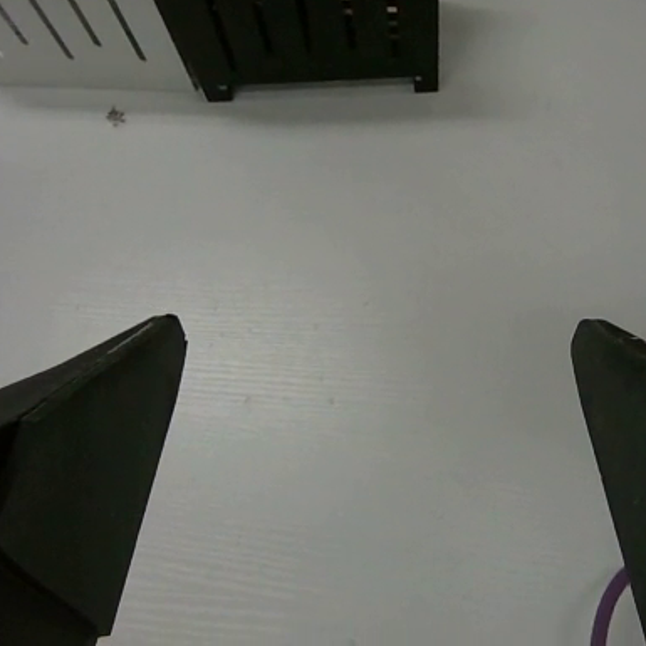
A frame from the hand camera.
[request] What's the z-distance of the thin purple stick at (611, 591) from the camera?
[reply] approx. 13.6 inches
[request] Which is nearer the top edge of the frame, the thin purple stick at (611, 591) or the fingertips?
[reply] the fingertips
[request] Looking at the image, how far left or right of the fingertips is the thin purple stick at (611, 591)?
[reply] right 4.9 inches
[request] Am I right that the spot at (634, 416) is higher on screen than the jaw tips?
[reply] no
